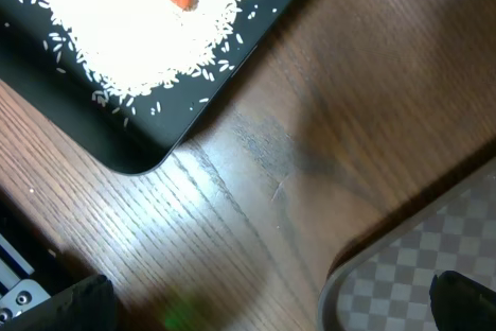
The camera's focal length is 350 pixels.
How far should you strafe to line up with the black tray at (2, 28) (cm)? left 17.1
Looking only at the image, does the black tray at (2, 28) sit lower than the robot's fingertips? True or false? False.
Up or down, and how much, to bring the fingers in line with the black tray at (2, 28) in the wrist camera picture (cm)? up 5.9
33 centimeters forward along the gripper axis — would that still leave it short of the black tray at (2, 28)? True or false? False.
